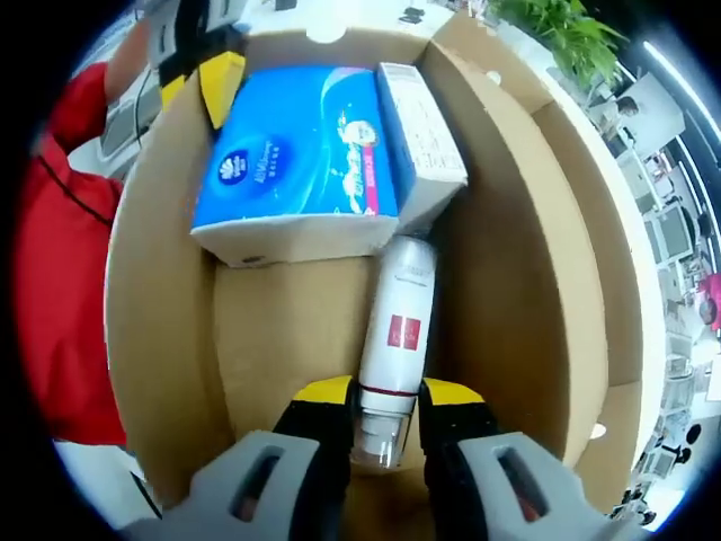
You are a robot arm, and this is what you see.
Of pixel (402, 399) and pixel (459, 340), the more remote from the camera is pixel (459, 340).
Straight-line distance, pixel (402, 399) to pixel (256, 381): 85 mm.
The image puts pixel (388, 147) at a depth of 114 mm.
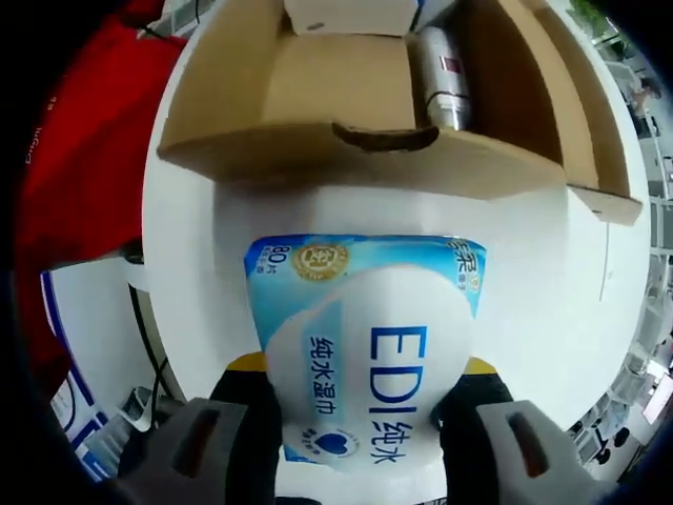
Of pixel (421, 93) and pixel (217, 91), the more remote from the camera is pixel (421, 93).
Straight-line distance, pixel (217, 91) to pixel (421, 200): 142 mm.
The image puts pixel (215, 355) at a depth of 152 mm.
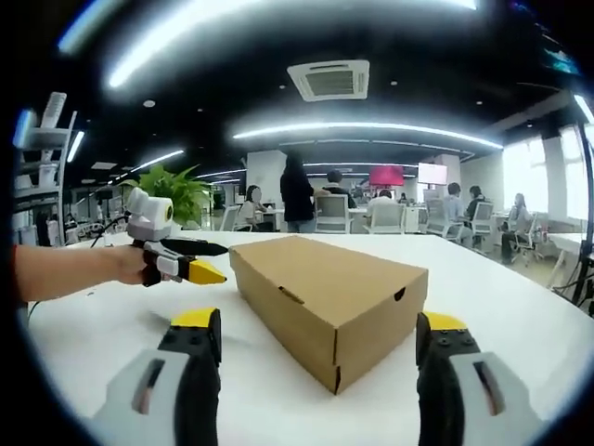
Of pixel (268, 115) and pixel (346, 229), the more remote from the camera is pixel (268, 115).
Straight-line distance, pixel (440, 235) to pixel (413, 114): 2236 mm.
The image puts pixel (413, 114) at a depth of 2839 mm.
